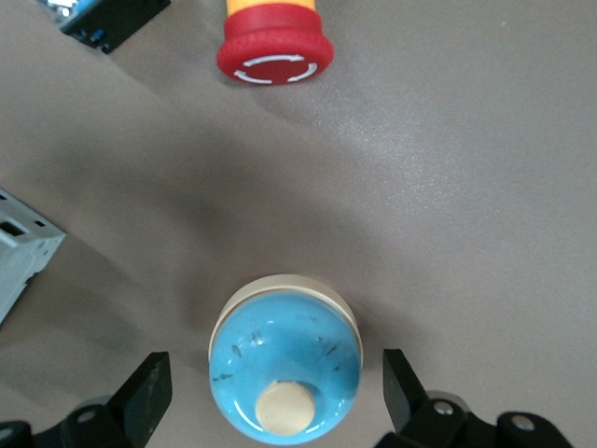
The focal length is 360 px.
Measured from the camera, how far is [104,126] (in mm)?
140

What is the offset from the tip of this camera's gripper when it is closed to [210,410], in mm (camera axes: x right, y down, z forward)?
(-31, 25, 1)

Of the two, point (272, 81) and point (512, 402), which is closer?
point (272, 81)

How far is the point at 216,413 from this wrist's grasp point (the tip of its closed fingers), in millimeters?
39

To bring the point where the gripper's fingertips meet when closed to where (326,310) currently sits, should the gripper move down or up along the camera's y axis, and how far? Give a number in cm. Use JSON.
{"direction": "up", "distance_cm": 2.8}

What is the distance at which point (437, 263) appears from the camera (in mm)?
152

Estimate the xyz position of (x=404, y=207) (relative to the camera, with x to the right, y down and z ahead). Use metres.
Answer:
(0.042, -0.007, 0.147)

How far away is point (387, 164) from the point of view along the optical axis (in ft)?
0.47

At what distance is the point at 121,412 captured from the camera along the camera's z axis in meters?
0.11

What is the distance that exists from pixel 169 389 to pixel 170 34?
140mm

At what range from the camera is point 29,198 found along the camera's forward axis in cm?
14.5

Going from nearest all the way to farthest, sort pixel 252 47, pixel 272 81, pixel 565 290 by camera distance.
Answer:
pixel 252 47 → pixel 272 81 → pixel 565 290

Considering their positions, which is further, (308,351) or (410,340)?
(410,340)

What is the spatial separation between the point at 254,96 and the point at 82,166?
74 mm

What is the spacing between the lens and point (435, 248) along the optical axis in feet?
0.49

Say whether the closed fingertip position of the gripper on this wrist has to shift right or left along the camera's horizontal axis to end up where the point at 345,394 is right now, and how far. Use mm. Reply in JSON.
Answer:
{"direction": "right", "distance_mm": 27}

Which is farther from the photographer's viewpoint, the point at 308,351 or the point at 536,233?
the point at 536,233

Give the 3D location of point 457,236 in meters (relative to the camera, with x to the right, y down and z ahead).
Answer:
(0.065, 0.005, 0.149)

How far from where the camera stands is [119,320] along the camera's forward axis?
15.6cm

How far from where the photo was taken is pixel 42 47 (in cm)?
13.4

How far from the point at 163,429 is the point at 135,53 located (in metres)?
0.16

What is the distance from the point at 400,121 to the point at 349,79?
2.6cm

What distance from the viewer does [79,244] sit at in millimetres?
149

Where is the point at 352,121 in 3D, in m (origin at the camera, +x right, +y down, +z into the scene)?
(0.020, -0.040, 0.141)

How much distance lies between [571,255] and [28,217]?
22.2 cm

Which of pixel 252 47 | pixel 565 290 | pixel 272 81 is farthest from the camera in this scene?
pixel 565 290

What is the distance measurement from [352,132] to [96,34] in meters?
0.10
